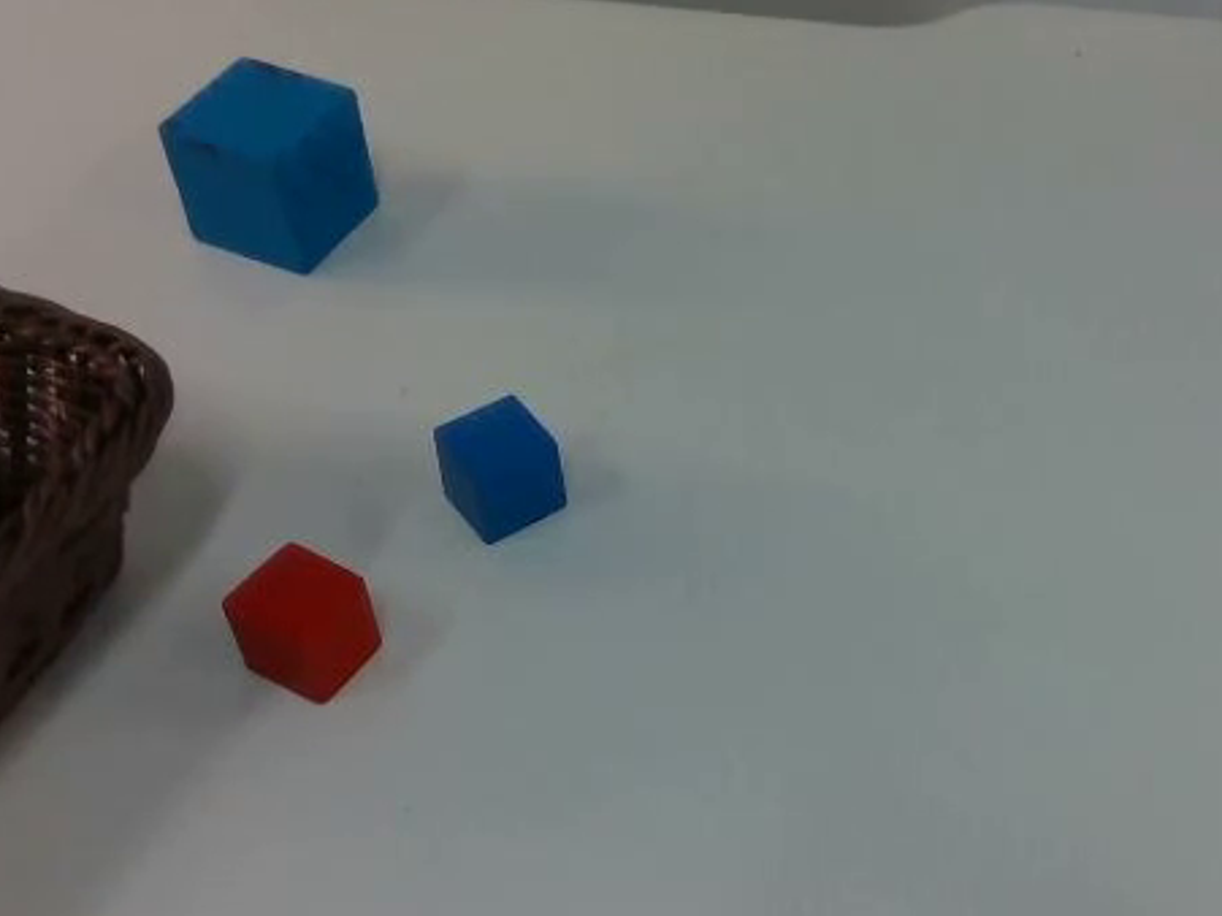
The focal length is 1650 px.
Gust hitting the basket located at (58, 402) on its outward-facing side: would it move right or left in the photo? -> Right
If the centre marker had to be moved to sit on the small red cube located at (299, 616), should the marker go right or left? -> Left
